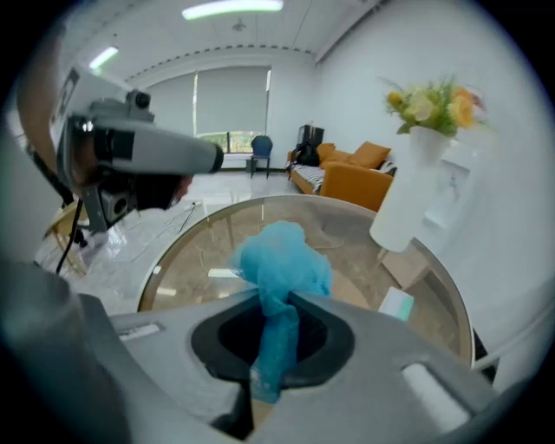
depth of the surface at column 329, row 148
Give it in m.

1.85 metres

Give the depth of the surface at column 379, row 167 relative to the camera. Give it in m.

1.00 metres

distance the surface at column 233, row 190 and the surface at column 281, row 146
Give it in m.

1.79 metres

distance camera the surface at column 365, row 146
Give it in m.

1.13 metres

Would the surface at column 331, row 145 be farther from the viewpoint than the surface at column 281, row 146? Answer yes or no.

No

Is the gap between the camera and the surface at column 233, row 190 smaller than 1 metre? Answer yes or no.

No

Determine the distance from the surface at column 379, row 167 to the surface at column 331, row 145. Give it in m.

1.13 metres

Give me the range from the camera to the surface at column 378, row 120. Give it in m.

0.97 metres

